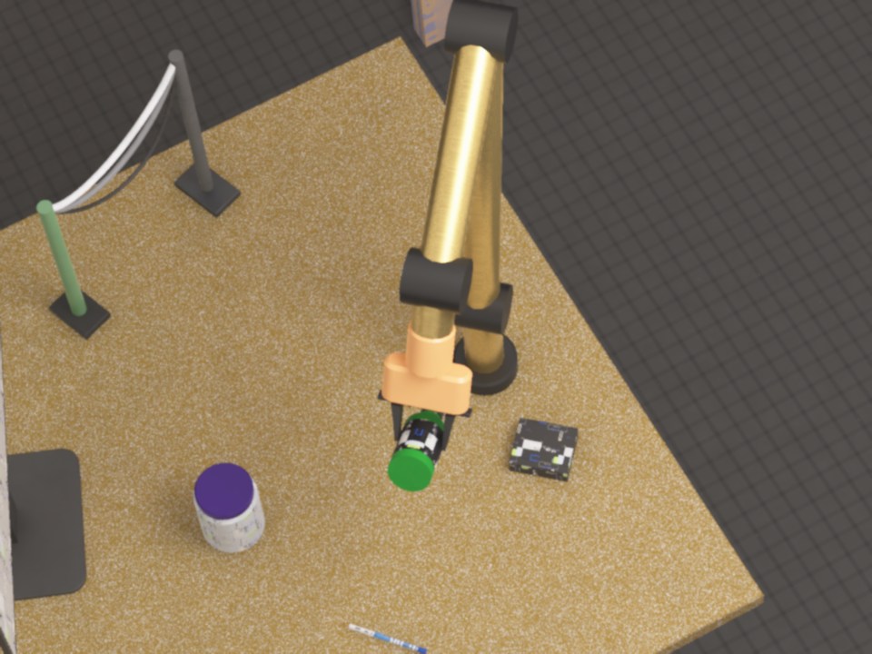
distance camera to the bottle at <417, 450>: 3.8 metres
depth of the box at <543, 449>: 4.2 metres
dist the box at <543, 449> to the bottle at <417, 450>: 0.4 metres
estimated 3D distance, the pencil at <387, 639> to the spot at pixel <504, 129>: 1.6 metres
closer one (the spot at pixel <670, 245>, the spot at pixel <361, 400>): the spot at pixel <361, 400>
real distance the jar at <228, 507> to the spot at pixel <529, 475>: 0.4 metres
distance the spot at pixel <670, 245> to the spot at pixel <460, 153>: 1.7 metres
depth to the spot at pixel <787, 493>: 5.1 metres
